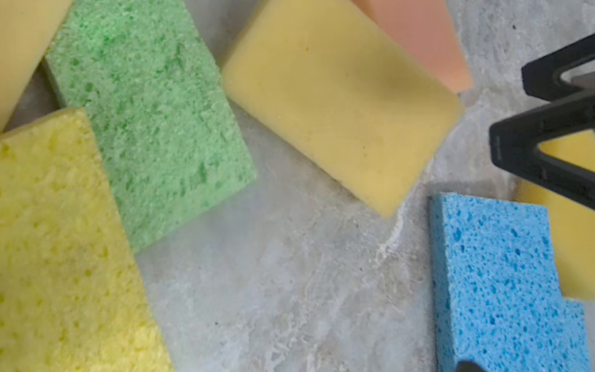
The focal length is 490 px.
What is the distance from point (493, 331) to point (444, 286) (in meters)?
0.033

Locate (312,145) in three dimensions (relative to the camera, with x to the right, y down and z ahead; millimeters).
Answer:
(5, -19, 244)

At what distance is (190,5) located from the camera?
0.235m

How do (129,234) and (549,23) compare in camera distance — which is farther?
(549,23)

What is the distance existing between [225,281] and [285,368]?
0.048 meters

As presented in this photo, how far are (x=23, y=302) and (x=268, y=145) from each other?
5.50 inches

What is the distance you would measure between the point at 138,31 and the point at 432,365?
23.4 centimetres

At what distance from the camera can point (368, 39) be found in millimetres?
243

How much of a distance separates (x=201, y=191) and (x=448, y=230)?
165 millimetres

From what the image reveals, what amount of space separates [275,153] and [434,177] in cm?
12.3

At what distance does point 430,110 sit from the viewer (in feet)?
0.867

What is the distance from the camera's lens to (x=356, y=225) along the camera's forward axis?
28.6 centimetres

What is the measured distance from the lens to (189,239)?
22.2cm

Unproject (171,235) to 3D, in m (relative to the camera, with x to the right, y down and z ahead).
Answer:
(-0.057, 0.020, 0.216)

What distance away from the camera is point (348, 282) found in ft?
0.908

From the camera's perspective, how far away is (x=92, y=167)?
0.157 meters

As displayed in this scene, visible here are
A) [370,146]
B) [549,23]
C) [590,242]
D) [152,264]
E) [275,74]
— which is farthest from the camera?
[549,23]

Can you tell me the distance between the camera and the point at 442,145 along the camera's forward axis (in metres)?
0.343

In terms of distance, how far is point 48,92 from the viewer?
18.6cm

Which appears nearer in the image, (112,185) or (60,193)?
(60,193)

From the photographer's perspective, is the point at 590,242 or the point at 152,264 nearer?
the point at 152,264

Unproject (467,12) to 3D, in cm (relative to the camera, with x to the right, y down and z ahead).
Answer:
(12.6, -12.5, 38.9)

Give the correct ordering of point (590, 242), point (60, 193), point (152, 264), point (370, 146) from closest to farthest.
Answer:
point (60, 193) < point (152, 264) < point (370, 146) < point (590, 242)
